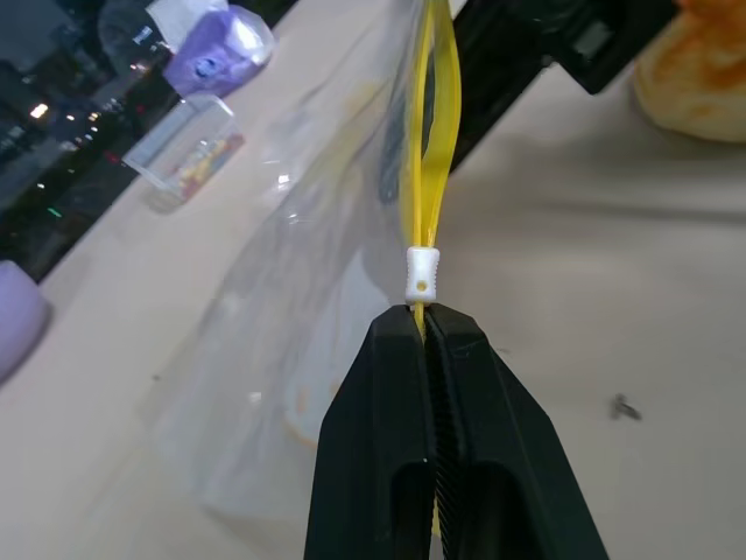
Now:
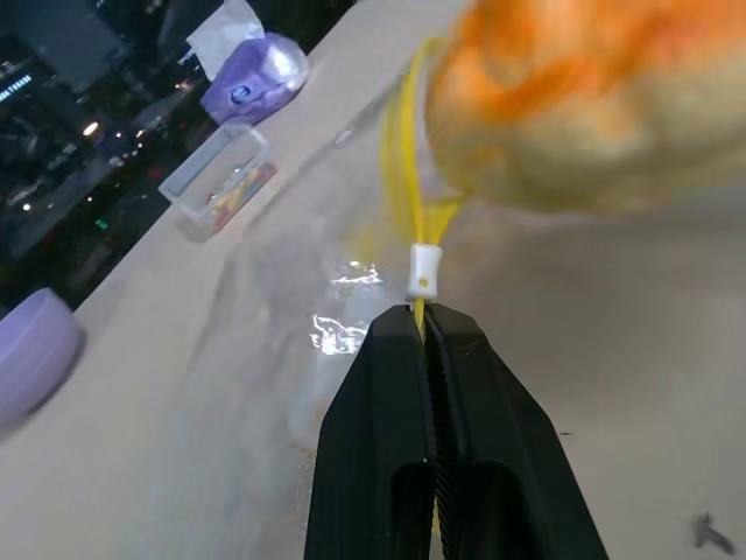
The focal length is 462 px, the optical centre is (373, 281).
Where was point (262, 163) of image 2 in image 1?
[229, 135]
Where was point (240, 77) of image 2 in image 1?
[204, 50]
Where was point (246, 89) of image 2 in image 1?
[210, 62]
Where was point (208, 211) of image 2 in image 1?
[175, 182]
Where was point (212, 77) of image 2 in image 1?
[174, 49]
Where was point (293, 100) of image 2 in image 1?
[258, 74]
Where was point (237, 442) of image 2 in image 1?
[218, 386]
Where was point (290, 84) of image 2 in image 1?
[255, 58]
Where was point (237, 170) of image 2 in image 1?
[203, 142]
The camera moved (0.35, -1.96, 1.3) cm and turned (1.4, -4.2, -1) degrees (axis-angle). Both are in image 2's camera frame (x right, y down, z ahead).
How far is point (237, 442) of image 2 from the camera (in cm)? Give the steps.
Match in image 1: (218, 386)
Lens distortion: small
Without the rotation = (218, 386) rotated by (-1.4, 4.2, 1) degrees = (252, 393)
Disparity in y = 393 - 442 = -49 px
Pixels from centre = 393 - 281 = 112 px
Depth = (focal length · move down - pixels from centre · move ahead) / disparity = (462 · (-1.96) - 112 · 1.3) / (-49) = (-905.52 - 145.6) / (-49) = -1051.12 / (-49) = 21.5 cm
